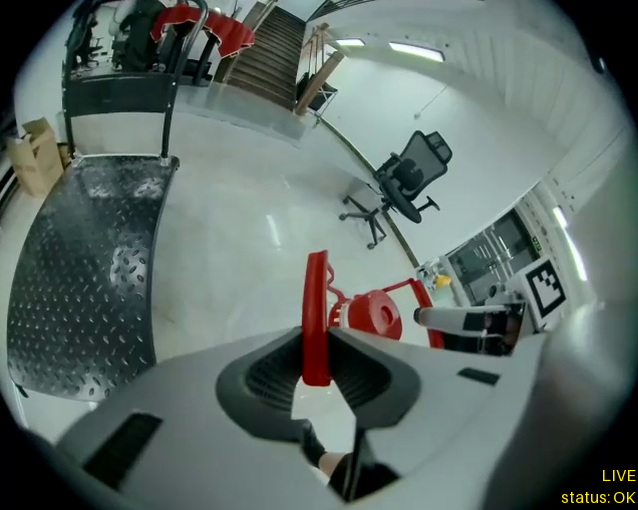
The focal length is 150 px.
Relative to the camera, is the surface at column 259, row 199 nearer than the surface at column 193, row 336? no
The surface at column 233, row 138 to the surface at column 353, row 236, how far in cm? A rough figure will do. 120 centimetres
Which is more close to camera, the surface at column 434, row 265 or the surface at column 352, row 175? the surface at column 352, row 175
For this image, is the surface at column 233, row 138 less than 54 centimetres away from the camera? no
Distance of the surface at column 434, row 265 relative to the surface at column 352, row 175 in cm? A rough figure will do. 207 centimetres
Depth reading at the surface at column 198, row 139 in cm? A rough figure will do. 65 centimetres
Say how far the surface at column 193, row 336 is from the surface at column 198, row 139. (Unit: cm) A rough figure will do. 109 centimetres
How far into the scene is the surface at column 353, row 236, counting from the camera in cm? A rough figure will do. 134 centimetres
